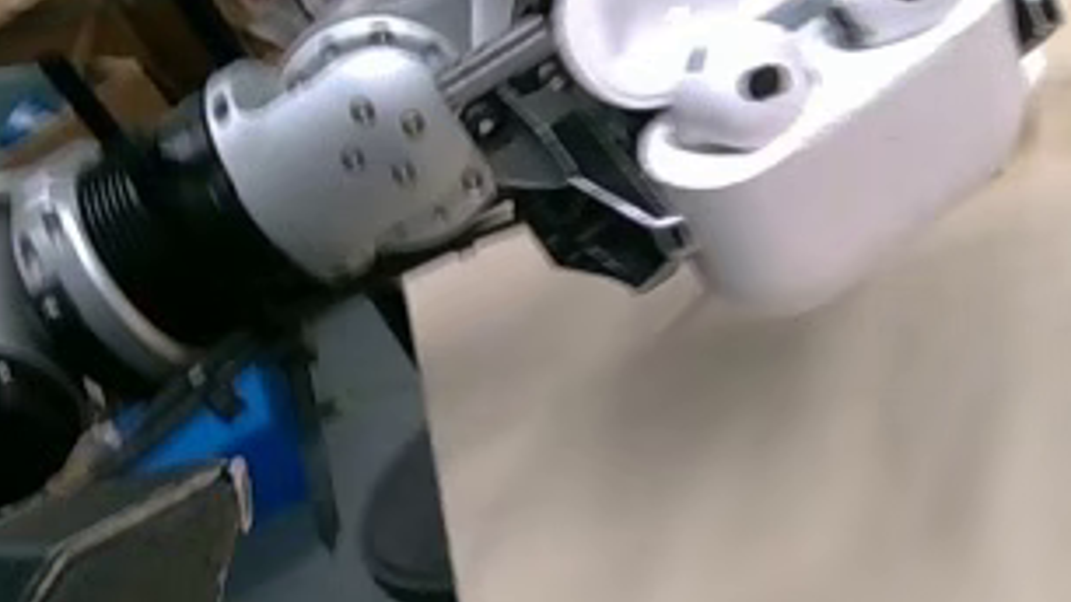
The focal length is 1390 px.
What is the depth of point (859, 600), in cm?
28.6
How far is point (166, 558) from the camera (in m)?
0.086
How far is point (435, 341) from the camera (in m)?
0.445
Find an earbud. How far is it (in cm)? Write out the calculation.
Position in the image: (743, 89)
Endpoints: (721, 147), (769, 27)
Span in the image = sqrt((769 - 721)^2 + (147 - 27)^2) = 129 px
Real span: about 1.7 cm
Depth = focal length * real span / span in the image = 1390 * 1.7 / 129 = 18.3 cm
